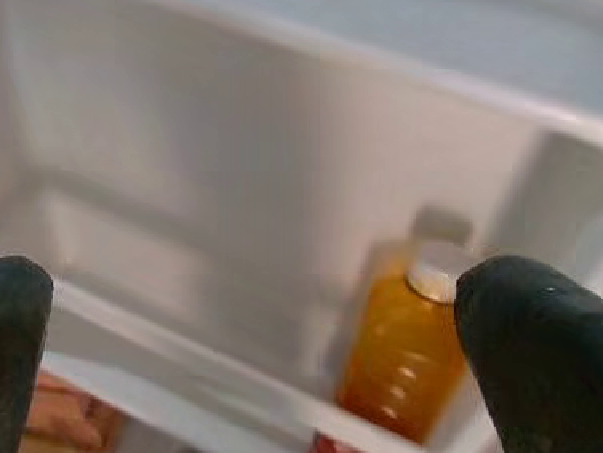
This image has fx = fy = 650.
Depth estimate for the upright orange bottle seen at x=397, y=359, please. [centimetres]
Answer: 35.4 centimetres
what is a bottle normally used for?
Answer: holding liquids, like drinks
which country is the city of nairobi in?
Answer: kenya
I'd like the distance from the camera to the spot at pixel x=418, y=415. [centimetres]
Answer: 36.1 centimetres
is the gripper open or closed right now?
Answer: the gripper is open, with its two fingers wide apart.
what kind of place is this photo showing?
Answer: it looks like a white shelf or door bin, probably inside a fridge.
